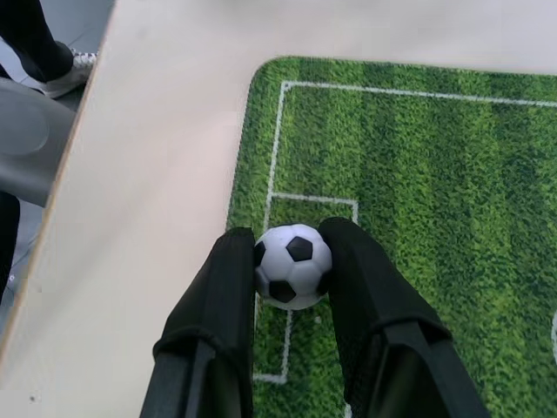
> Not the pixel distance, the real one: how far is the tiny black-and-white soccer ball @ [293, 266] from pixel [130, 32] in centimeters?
roughly 14.9 centimetres
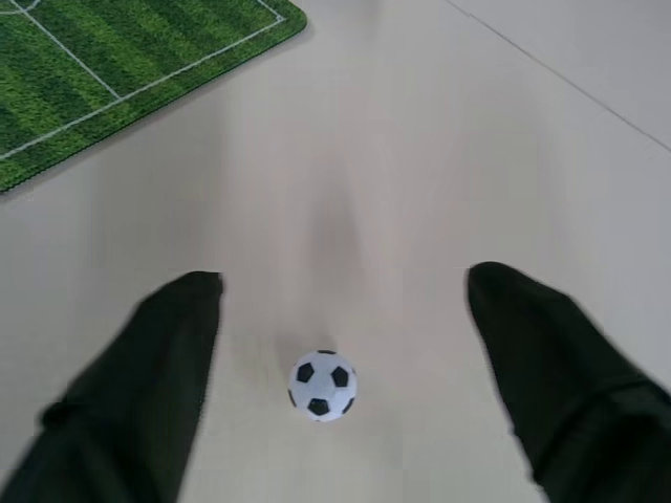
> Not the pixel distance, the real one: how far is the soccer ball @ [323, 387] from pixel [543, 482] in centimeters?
roughly 7.7 centimetres
